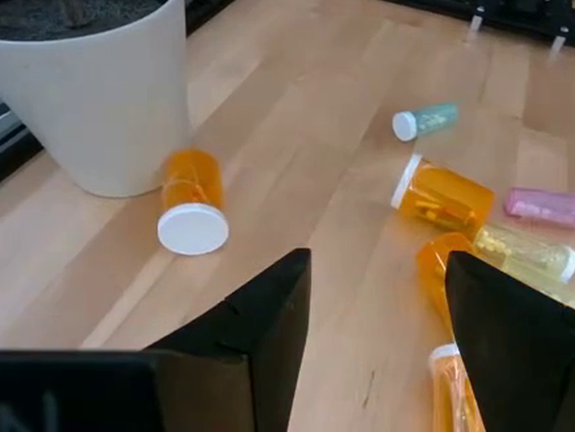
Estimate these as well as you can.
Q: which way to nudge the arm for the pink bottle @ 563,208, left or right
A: right
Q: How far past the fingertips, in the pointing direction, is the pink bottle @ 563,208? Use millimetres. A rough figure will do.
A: 219 mm
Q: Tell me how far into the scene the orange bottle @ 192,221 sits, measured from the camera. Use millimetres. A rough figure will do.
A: 281 mm
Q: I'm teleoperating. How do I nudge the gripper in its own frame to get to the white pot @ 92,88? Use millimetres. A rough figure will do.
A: left by 156 mm, up by 31 mm and forward by 157 mm
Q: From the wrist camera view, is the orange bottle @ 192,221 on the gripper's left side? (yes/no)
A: yes
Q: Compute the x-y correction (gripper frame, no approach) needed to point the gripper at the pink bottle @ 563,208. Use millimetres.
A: right by 165 mm and down by 68 mm
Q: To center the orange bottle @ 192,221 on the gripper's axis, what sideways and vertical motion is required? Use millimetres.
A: left by 109 mm and down by 55 mm
